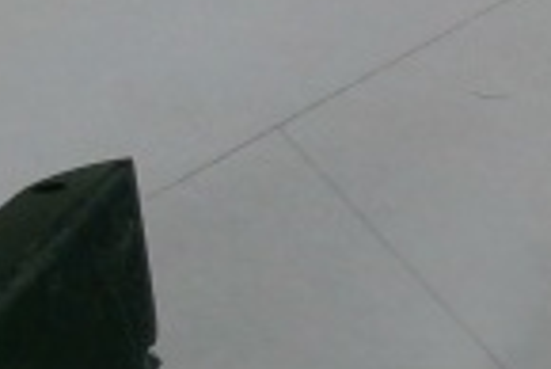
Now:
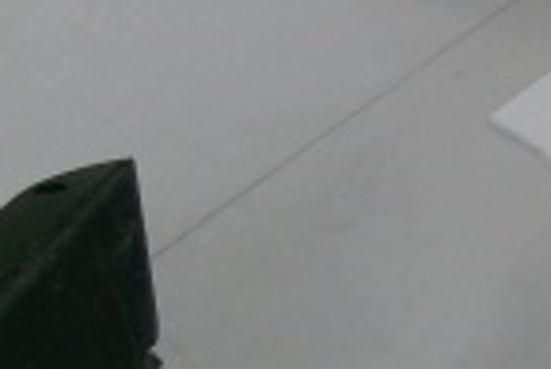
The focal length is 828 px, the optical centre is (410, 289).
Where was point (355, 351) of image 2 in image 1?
[510, 212]
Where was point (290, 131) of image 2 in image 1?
[446, 8]
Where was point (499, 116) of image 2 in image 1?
out of view
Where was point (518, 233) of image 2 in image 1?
out of view
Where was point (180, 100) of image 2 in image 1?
out of view
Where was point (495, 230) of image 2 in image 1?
out of view
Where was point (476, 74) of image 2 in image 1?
out of view
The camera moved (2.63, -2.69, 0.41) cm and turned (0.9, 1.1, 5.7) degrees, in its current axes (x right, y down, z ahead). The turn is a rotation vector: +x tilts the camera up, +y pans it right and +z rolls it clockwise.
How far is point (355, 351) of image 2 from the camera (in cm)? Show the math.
Same point in image 1: (510, 212)
Lens distortion: small
With the camera's turn undone = (510, 212) rotated by (-0.9, -1.1, -5.7) degrees = (486, 216)
Parallax in y = 216 - 351 = -135 px
Pixels from centre = 216 - 289 = -73 px
Depth = (focal length · move down - pixels from centre · move ahead) / parallax = (828 · (-2.69) - (-73) · 0.41) / (-135) = (-2227.32 - (-29.93)) / (-135) = -2197.39 / (-135) = 16.3 cm
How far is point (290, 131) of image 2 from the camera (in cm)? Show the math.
Same point in image 1: (446, 8)
Lens distortion: small
With the camera's turn undone = (446, 8) rotated by (-0.9, -1.1, -5.7) degrees = (403, 21)
Parallax in x = 403 - 290 = 113 px
Pixels from centre = 403 - 410 = -7 px
Depth = (focal length · move right - pixels from centre · move ahead) / parallax = (828 · 2.63 - (-7) · 0.41) / 113 = (2177.64 - (-2.87)) / 113 = 2180.51 / 113 = 19.3 cm
